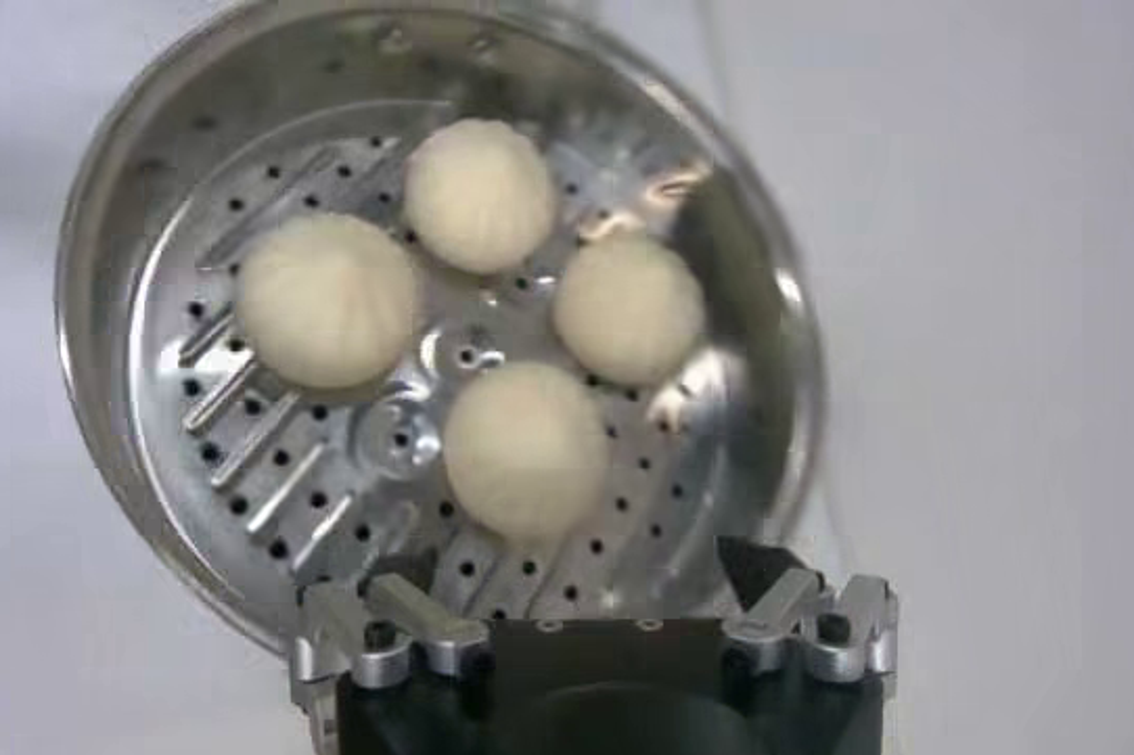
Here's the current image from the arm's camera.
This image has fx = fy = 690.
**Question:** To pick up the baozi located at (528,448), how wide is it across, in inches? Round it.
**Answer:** It measures about 3in.

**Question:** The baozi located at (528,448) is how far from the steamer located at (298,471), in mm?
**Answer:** 97mm

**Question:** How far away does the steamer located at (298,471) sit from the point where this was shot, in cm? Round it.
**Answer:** 28cm, roughly.

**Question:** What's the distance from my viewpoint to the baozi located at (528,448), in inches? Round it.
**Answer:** About 11in.

